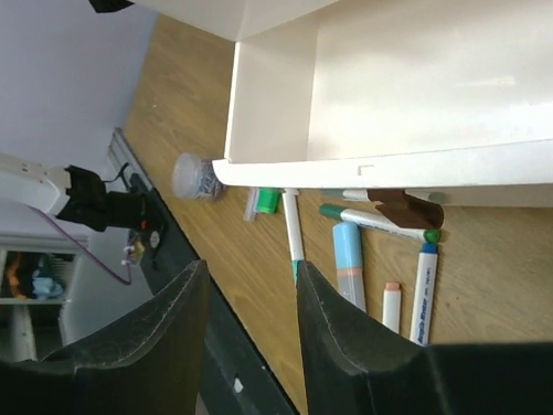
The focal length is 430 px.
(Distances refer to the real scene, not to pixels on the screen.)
**Question:** What distance is there between the spot at x=214, y=118 and the spot at x=14, y=312?
**Answer:** My estimate is 271.5 cm.

**Question:** Could you tell me how far apart the spot at x=73, y=30 and the spot at x=85, y=46 really are?
**Answer:** Best guess: 3.6 cm.

**Question:** The spot at x=406, y=48 — depth?
**Answer:** Looks like 25.8 cm.

**Question:** How far back from the lens is the spot at x=73, y=30?
**Answer:** It's 82.6 cm away.

**Question:** How far is the spot at x=214, y=118 from me, looking through this camera?
**Answer:** Looks like 61.3 cm.

**Question:** Which of the spot at x=327, y=119 or the spot at x=14, y=312 is the shorter distance from the camera?
**Answer:** The spot at x=327, y=119 is in front.

